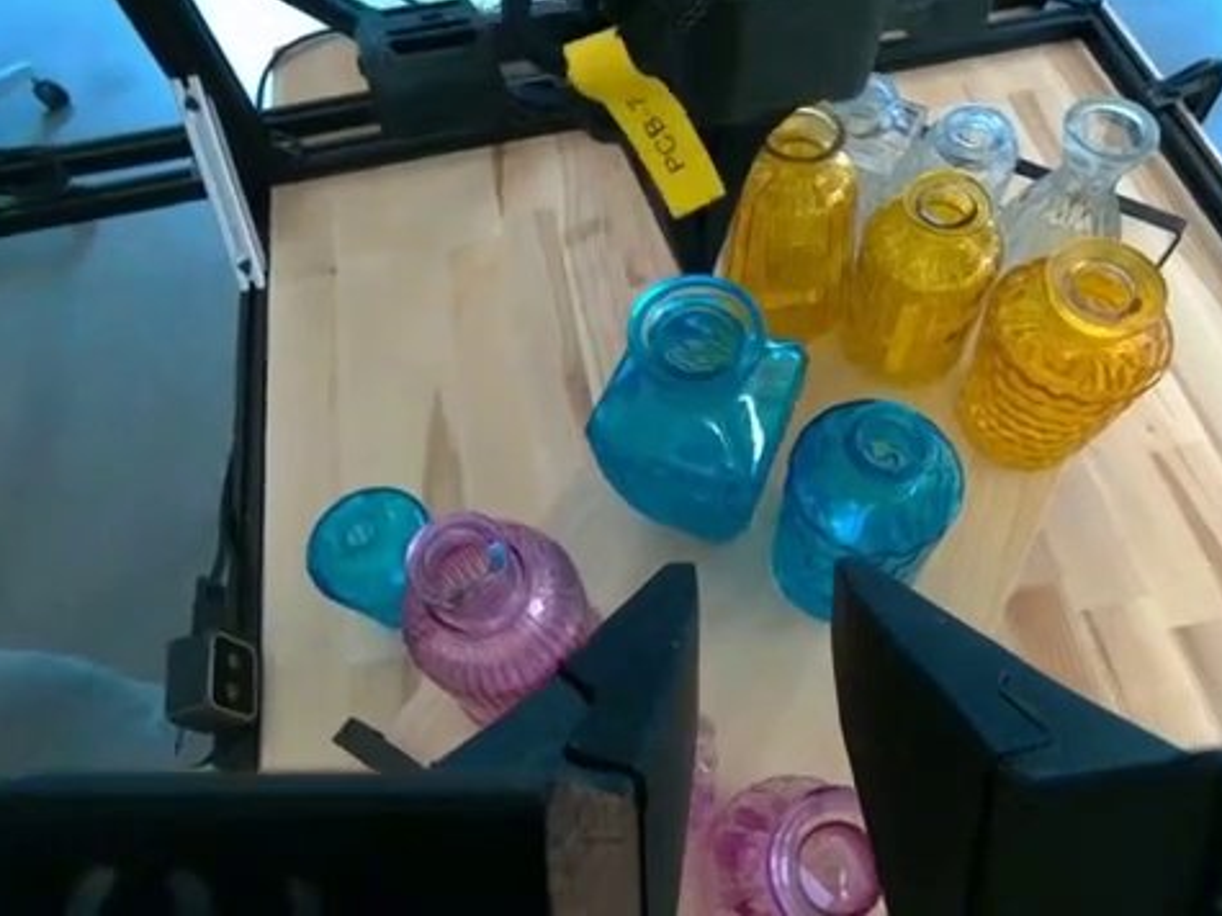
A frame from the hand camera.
object width the vase at pixel (695, 410) - 63 millimeters.
